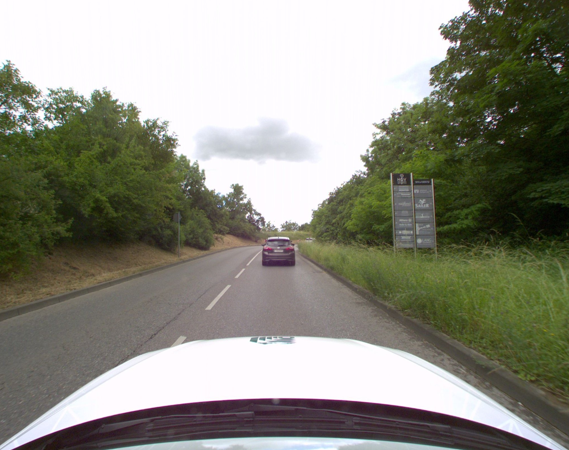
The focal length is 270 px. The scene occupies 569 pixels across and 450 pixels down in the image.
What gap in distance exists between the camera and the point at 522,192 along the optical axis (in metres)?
9.65

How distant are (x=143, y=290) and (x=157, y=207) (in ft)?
23.1

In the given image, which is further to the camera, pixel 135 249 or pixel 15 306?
pixel 135 249

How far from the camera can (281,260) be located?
13.6 meters

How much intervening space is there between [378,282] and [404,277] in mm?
850

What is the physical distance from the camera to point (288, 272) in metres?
11.3

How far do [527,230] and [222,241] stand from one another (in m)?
32.4

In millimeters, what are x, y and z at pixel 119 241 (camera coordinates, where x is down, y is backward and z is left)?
(926, -14717, 9289)

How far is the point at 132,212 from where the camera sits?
10860mm

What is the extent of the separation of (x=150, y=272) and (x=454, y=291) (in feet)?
34.2

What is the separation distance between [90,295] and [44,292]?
3.58 feet

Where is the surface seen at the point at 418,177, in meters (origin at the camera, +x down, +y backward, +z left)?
(-1.82, -11.10, -5.20)

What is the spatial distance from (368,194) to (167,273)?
10921mm

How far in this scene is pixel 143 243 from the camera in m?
17.0

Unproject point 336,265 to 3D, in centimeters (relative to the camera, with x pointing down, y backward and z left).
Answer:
(150, -1038, -193)

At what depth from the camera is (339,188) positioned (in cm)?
2482

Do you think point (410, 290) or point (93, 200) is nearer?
point (410, 290)

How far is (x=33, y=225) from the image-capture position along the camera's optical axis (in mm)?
7439

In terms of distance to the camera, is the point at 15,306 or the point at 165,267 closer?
the point at 15,306

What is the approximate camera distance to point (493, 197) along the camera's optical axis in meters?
12.6

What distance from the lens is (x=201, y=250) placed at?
24983 mm

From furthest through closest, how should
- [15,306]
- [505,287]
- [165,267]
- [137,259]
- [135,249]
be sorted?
[135,249], [137,259], [165,267], [15,306], [505,287]

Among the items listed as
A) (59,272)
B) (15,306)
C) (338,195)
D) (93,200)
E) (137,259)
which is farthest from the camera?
(338,195)
